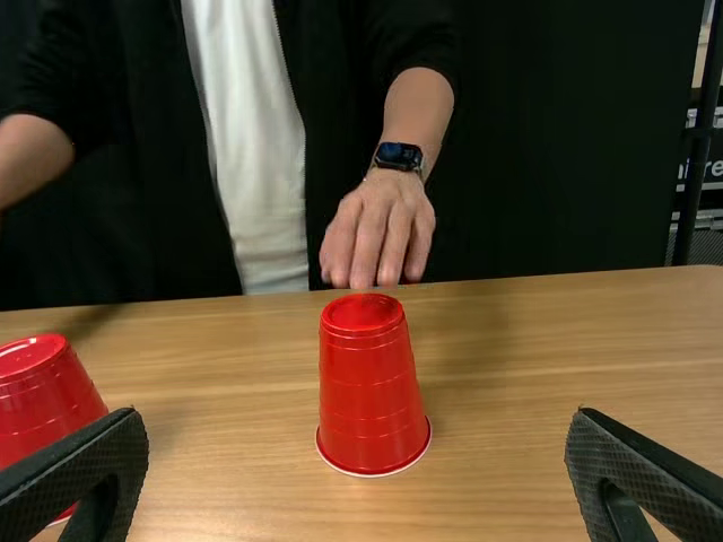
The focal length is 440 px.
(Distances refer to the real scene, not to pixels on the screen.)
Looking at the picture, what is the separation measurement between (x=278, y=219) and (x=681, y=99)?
0.87m

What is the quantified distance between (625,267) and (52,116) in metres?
1.13

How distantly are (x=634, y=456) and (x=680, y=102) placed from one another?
110.2cm

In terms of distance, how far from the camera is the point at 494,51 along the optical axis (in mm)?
805

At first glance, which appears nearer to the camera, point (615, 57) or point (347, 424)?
point (347, 424)

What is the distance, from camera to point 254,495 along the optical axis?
0.32 metres

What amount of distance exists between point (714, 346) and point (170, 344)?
59.8 centimetres

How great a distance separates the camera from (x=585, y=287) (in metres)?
0.58

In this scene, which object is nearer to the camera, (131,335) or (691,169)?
(131,335)

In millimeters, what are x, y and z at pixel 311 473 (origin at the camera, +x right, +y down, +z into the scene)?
(-33, 153, 333)

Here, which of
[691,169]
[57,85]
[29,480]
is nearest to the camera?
[29,480]

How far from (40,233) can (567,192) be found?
1.03 metres

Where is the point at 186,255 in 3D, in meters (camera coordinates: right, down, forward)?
(-0.264, -0.027, 0.691)

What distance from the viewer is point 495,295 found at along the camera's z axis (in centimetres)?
58.5

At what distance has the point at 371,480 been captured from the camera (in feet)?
1.05

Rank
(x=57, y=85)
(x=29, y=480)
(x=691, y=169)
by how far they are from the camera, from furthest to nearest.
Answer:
1. (x=691, y=169)
2. (x=57, y=85)
3. (x=29, y=480)

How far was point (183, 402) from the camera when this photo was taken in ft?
1.41

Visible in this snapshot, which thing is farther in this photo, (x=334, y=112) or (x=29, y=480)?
(x=334, y=112)

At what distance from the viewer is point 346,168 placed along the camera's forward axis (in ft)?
2.09

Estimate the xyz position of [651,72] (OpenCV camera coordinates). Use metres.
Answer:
(0.590, -0.398, 0.860)

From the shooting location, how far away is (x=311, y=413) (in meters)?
0.40

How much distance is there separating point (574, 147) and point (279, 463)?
2.774 ft

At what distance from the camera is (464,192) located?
876 millimetres
